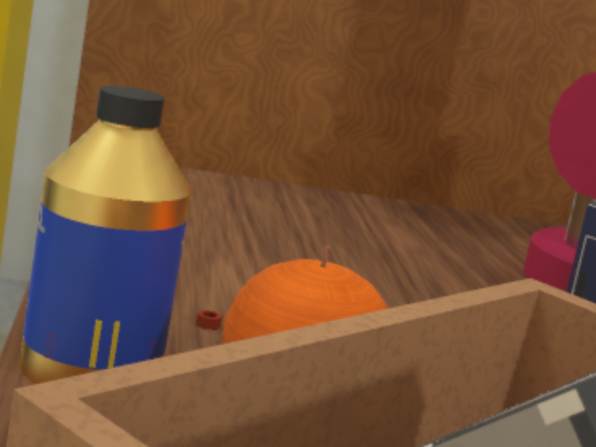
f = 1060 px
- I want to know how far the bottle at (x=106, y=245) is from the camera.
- 0.479 meters
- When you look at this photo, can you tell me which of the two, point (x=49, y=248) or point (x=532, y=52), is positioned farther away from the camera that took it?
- point (x=532, y=52)
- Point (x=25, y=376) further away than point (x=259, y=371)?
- yes
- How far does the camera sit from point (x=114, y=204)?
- 0.474 meters
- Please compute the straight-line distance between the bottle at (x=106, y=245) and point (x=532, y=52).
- 0.622 meters
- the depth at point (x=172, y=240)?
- 0.497 meters
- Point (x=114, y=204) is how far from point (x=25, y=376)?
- 0.099 meters
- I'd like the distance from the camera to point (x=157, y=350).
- 0.514 meters
